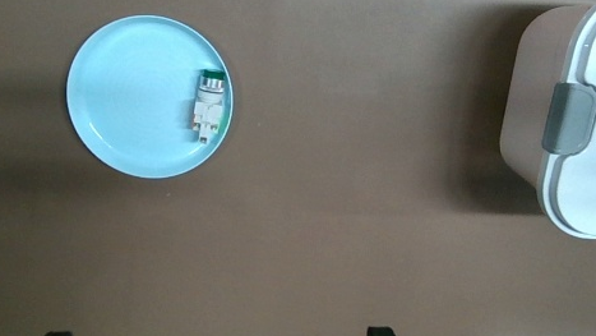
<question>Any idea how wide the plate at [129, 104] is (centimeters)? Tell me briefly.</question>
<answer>The width across the plate at [129, 104] works out to 18.6 cm.</answer>
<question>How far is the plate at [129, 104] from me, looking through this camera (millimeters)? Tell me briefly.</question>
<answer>From the viewpoint of this photo, the plate at [129, 104] is 568 mm away.</answer>
